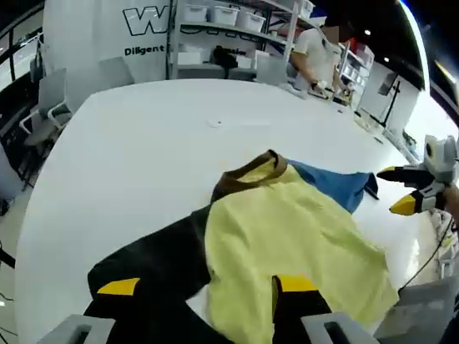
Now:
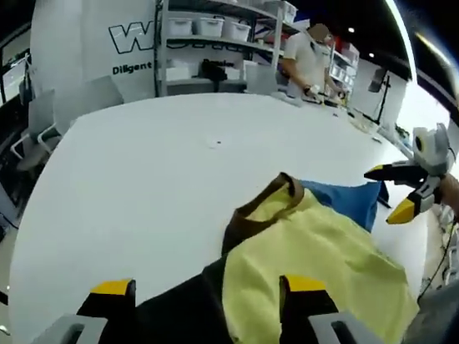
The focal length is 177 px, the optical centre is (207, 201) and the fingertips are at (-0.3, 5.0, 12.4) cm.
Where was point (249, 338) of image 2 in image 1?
[225, 276]
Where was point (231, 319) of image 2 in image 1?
[211, 257]
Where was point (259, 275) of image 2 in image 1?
[239, 226]
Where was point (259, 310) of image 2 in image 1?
[236, 253]
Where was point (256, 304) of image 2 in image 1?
[234, 247]
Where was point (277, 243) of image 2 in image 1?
[259, 204]
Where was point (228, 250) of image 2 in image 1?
[214, 200]
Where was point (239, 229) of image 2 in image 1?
[225, 187]
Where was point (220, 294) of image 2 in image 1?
[203, 233]
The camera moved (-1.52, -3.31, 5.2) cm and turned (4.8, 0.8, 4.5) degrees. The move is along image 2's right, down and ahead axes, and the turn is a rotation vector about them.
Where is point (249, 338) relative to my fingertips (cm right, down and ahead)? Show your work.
Same point in image 1: (225, 276)
Lens distortion: too large to triangulate
Depth by eye ≈ 13.2 cm
Right of the camera ≈ 4.2 cm
Down from the camera ≈ 13.5 cm
From the fingertips = (right, down, depth) - fingertips = (4.2, 13.5, 13.2) - (-0.3, 5.0, 12.4) = (4.5, 8.5, 0.8) cm
If I closed now, would that point be between the fingertips? no
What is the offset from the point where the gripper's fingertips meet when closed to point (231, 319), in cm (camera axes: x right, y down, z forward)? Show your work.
Same point in image 1: (211, 257)
Lens distortion: too large to triangulate
Depth by eye ≈ 14.2 cm
Right of the camera ≈ 2.3 cm
Down from the camera ≈ 11.4 cm
From the fingertips = (right, down, depth) - fingertips = (2.3, 11.4, 14.2) - (-0.3, 5.0, 12.4) = (2.6, 6.4, 1.8) cm
If I closed now, would that point be between the fingertips? no
